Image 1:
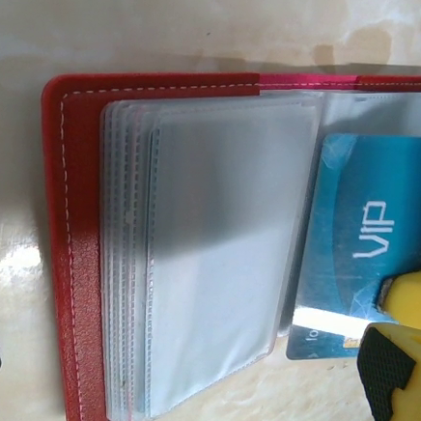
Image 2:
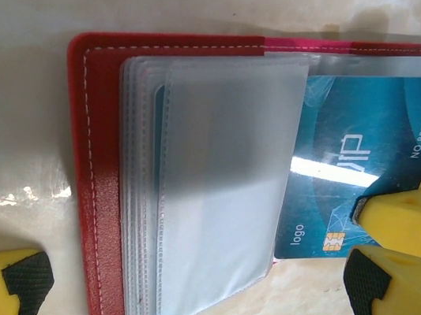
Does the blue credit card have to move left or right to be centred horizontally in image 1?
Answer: left
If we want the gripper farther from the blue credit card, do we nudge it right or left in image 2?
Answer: left
